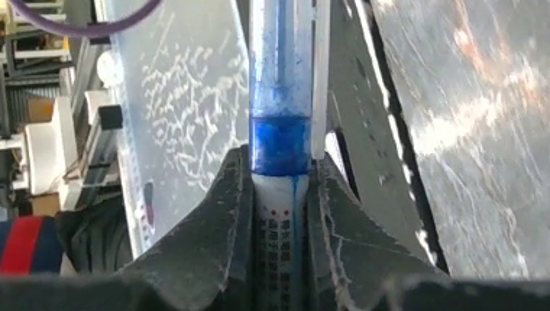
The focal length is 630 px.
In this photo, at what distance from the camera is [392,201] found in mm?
255

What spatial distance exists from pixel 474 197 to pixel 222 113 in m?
0.23

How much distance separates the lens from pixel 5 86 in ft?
11.40

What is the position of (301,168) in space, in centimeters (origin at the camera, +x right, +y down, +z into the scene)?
(0.5, 0.2, 11.7)

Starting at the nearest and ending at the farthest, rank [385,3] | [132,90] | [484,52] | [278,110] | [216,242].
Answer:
[216,242]
[278,110]
[484,52]
[385,3]
[132,90]

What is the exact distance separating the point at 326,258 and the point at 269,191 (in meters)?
0.03

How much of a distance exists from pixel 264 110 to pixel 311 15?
0.02m

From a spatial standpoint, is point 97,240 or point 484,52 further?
point 97,240

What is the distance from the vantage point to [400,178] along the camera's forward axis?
248 mm

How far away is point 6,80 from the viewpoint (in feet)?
11.78

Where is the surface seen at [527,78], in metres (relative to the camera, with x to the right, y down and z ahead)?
(0.075, -0.023, 0.181)

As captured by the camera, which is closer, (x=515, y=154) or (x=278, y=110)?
(x=278, y=110)

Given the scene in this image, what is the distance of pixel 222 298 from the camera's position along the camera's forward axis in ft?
0.23

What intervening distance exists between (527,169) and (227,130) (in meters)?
0.25

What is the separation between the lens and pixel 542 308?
0.112 ft

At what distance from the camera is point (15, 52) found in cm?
372.5

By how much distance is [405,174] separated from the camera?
244mm
